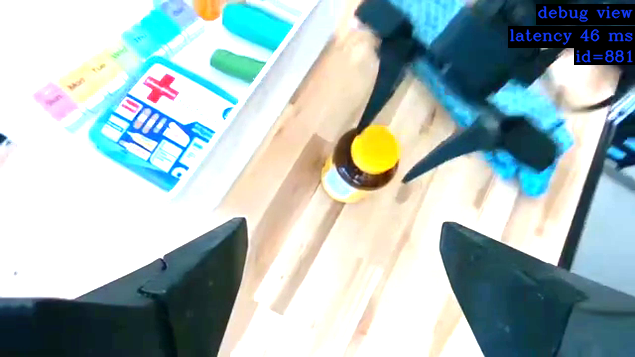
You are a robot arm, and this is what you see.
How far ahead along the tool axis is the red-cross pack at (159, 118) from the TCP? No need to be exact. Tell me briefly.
28 centimetres from the fingertips.
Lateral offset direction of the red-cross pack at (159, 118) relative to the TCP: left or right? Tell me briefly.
That's left.
